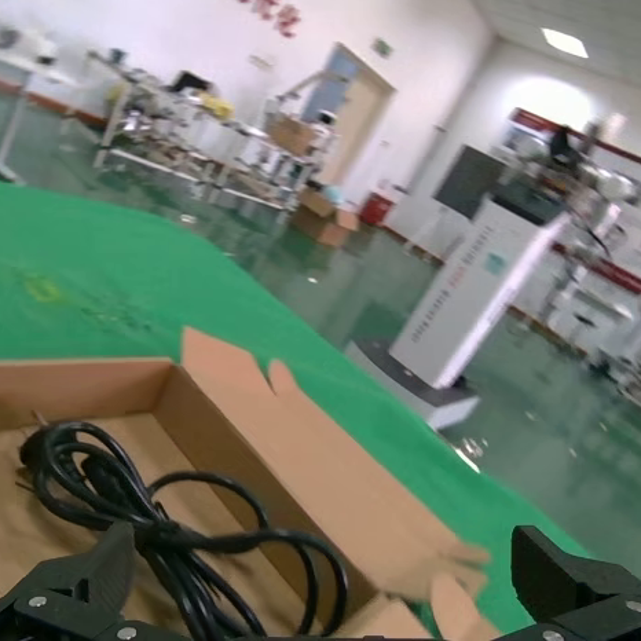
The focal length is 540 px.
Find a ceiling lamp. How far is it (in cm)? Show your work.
Position in the image: (564, 41)
Opposite edges: (543, 36), (585, 50)
Size in pixels = sqrt((585 - 543)^2 + (50 - 36)^2) = 44 px
Real size ≈ 46.7 cm
Distance = focal length * real size / size in pixels = 540 * 46.7 / 44 = 573.1 cm
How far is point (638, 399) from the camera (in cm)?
538.7
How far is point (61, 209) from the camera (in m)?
0.778
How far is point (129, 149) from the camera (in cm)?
474.4
